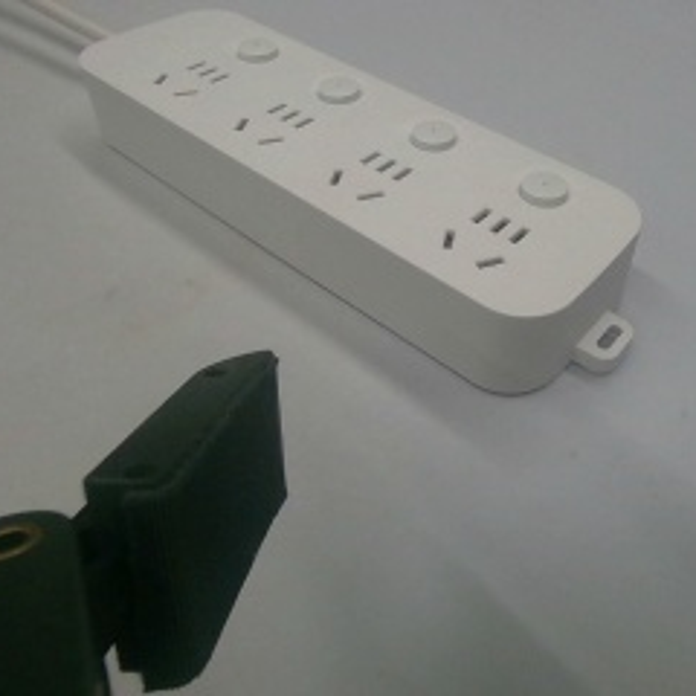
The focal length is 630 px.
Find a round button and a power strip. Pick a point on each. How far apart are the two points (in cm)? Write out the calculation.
Round button: pixel (543, 189), depth: about 18.2 cm
Power strip: pixel (465, 239), depth: about 16.8 cm
Offset in the image plane: about 2.9 cm
Depth offset = 18.2 - 16.8 = 1.4 cm
Distance = sqrt(offset in the image plane^2 + depth offset^2) = sqrt(2.9^2 + 1.4^2) = 3.2 cm
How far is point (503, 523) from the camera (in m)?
0.15
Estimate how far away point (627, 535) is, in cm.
15.0
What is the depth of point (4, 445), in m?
0.15
